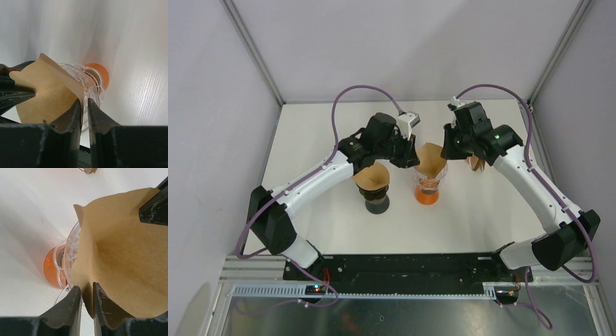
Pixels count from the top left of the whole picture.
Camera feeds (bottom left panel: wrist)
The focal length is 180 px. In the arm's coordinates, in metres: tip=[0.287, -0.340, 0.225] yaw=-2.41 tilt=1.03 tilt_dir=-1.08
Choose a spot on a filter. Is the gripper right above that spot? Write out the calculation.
Filter: pixel (132, 254)
Where the gripper would land: (86, 286)
Error right in the image ≈ 0.051 m
Error up in the image ≈ 0.030 m
Image right, in the arm's axes = (cos(yaw), sin(yaw)) = (cos(-2.41), sin(-2.41)) = (-0.744, -0.668)
Image up, in the arm's axes = (-sin(yaw), cos(yaw)) = (0.668, -0.744)
Move = error right × image right + error up × image up = 0.051 × (-0.744, -0.668) + 0.030 × (0.668, -0.744) = (-0.018, -0.056) m
Goal = tip + move = (0.287, -0.340) + (-0.018, -0.056) = (0.269, -0.396) m
Distance to move = √((-0.018)² + (-0.056)²) = 0.059 m
Lined up (within 0.02 m)? 0.059 ≥ 0.02, so no
